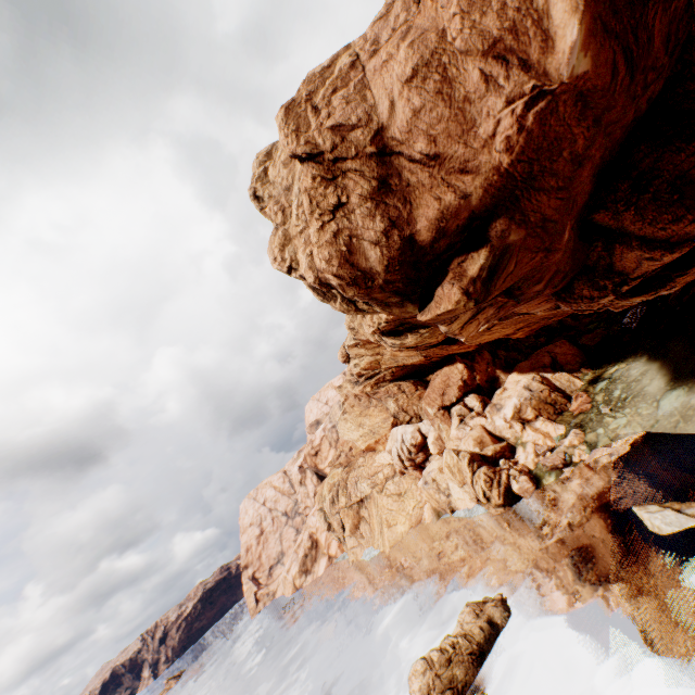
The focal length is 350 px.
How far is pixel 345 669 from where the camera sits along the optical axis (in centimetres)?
3500

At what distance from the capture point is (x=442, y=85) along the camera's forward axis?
14328 millimetres

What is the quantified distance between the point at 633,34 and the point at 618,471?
101ft

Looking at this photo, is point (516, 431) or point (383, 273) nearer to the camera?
point (383, 273)

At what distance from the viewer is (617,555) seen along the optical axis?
2248 centimetres

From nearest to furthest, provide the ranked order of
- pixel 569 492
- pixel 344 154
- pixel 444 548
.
pixel 344 154
pixel 569 492
pixel 444 548

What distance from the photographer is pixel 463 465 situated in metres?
41.5

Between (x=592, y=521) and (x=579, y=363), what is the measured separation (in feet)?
88.3

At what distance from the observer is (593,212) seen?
67.1ft

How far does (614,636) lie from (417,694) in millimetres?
12498

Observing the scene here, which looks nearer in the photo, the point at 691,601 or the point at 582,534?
the point at 691,601

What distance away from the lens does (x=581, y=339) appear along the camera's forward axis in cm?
4916

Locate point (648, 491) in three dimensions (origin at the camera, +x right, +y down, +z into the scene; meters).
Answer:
(21.94, 10.47, 25.30)

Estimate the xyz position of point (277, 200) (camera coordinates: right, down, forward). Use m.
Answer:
(-4.91, -10.31, 24.34)

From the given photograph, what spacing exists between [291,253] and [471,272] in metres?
11.7

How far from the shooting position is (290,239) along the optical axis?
23.1 metres

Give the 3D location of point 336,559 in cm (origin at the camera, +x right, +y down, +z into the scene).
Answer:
(-254, 4727, 7738)

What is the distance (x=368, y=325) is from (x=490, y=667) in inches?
1310

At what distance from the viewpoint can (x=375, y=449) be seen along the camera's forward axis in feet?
242

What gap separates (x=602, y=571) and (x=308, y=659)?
38.7 meters

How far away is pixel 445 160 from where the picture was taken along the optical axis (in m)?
15.4

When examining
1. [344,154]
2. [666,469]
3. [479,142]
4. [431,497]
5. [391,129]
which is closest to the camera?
[479,142]

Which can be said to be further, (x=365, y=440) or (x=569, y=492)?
(x=365, y=440)
